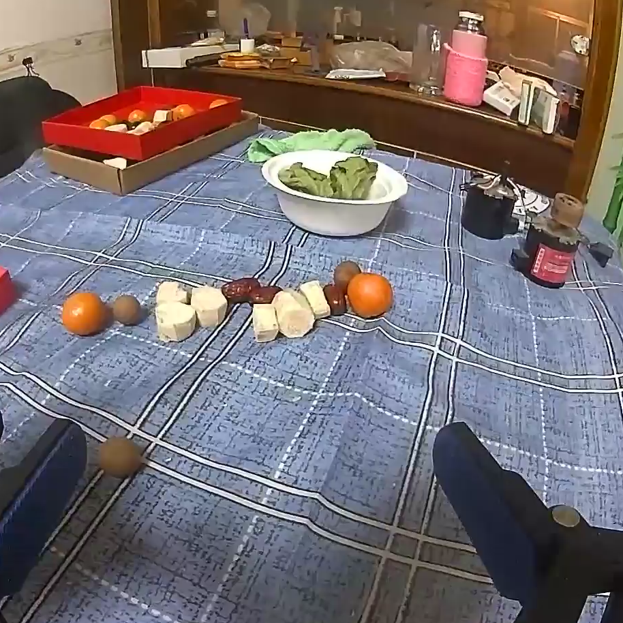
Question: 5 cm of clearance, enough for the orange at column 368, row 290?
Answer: Yes

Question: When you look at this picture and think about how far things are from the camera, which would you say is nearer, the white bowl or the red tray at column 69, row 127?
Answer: The white bowl

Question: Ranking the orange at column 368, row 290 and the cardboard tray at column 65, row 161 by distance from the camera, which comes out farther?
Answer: The cardboard tray

